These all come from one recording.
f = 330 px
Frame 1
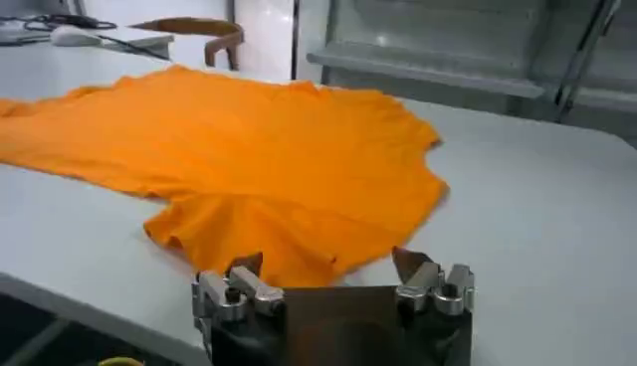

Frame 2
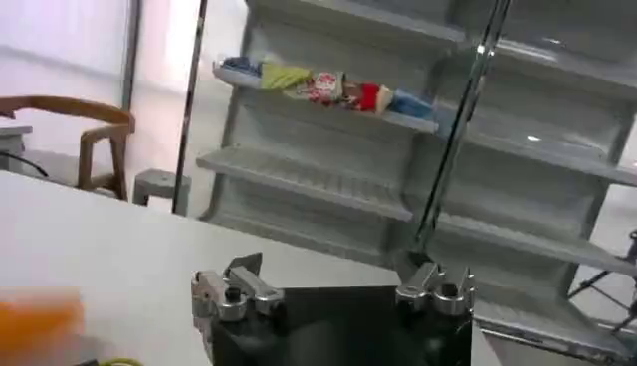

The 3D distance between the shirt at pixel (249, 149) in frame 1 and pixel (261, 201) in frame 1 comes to 13.0 cm.
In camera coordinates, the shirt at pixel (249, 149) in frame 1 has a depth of 40.0 cm.
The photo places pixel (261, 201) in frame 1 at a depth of 28.9 cm.
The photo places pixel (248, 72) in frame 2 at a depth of 128.7 cm.
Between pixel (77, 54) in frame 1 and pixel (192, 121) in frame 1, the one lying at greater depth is pixel (77, 54) in frame 1.
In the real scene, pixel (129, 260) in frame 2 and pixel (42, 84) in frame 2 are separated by 214.7 cm, point to point.
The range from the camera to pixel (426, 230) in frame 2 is 122.4 cm.
